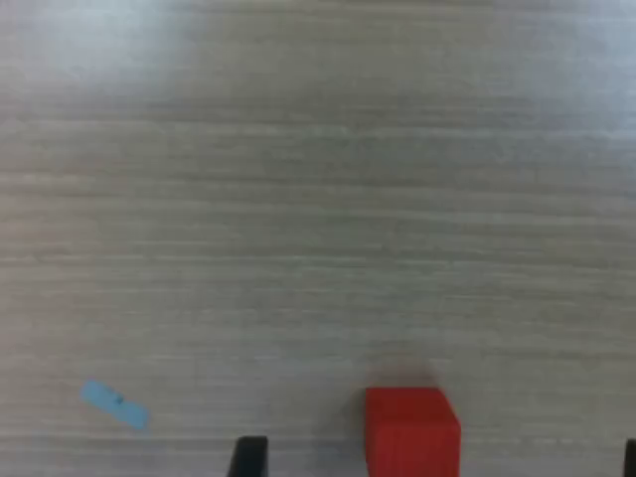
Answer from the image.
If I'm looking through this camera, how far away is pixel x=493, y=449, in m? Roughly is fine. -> 0.21 m
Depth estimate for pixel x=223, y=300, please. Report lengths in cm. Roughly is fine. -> 20 cm
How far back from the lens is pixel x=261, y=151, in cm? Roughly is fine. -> 19 cm
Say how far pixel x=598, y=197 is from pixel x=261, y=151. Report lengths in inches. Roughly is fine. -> 4 in
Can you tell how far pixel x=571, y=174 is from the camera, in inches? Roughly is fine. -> 8 in
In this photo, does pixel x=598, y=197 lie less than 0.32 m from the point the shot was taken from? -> yep
